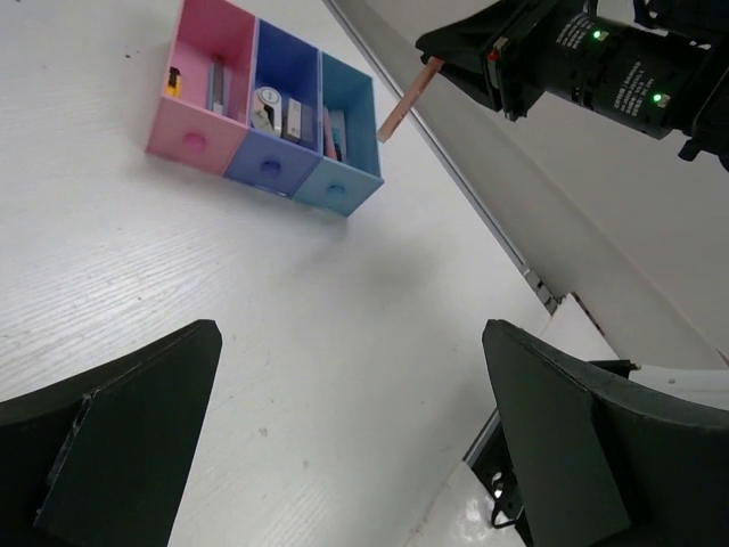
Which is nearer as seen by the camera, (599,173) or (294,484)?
(294,484)

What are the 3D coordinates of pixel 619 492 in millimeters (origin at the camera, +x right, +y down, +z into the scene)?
(40, 34, 70)

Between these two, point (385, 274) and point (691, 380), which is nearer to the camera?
point (691, 380)

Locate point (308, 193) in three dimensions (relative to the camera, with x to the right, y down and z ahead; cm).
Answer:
(-6.4, -9.4, 48.2)

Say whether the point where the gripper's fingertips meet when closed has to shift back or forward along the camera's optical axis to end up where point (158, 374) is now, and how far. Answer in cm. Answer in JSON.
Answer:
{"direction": "back", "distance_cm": 4.4}

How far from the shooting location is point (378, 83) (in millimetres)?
684

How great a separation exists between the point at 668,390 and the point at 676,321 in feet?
1.127

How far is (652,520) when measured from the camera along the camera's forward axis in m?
0.066

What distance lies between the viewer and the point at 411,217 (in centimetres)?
59.6

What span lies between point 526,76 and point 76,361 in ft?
1.282

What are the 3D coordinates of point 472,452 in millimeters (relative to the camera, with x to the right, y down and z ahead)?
(113, 186, 478)

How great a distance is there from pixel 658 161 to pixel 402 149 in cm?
34.8

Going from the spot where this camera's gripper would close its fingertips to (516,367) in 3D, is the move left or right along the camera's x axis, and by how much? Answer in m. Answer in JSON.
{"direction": "right", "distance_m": 0.045}

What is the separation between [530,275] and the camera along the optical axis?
0.726 meters

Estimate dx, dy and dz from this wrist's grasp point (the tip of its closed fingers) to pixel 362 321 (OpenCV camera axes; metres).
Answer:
(0.001, 0.028, 0.324)

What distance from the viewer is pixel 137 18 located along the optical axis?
47.3 centimetres

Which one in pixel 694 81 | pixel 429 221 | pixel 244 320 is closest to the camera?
pixel 694 81

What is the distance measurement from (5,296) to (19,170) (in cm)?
10.7

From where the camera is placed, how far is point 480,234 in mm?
671

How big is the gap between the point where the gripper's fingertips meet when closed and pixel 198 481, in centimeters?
24.8

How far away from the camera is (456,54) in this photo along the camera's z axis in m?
0.352

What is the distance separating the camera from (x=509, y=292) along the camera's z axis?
0.650m

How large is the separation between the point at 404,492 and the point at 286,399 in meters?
0.144

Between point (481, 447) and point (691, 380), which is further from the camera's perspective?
point (481, 447)

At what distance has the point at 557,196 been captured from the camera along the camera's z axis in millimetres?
694

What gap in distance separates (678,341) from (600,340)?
0.107 meters

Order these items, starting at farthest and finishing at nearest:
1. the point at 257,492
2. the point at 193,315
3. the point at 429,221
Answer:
the point at 429,221
the point at 193,315
the point at 257,492
